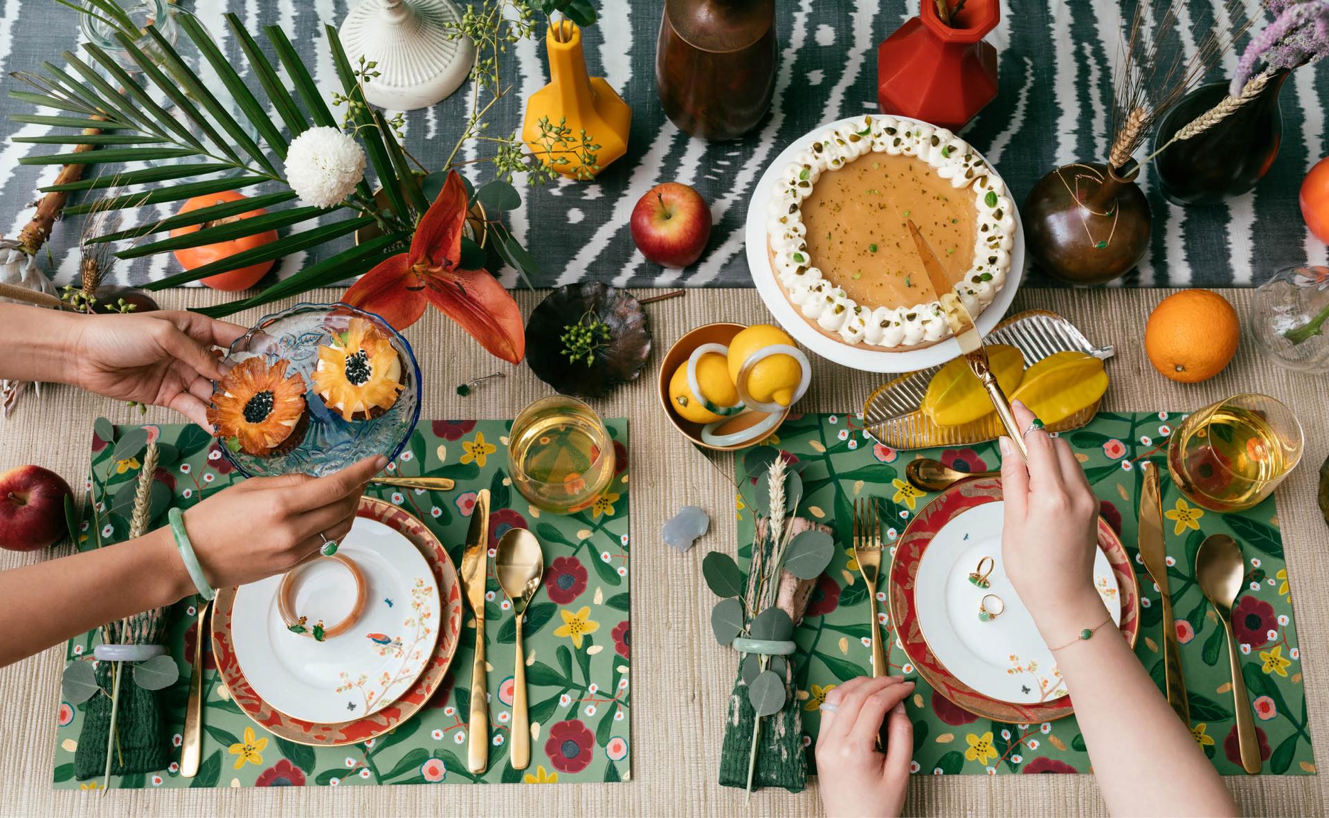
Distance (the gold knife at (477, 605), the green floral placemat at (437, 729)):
10.2cm
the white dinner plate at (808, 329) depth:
79.8cm
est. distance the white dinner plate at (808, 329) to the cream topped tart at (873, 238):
9.4cm
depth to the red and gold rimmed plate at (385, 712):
77.7cm
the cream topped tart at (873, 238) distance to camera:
80.6cm
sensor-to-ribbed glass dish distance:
84.4cm
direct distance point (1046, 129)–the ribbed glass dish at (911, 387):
29.7cm
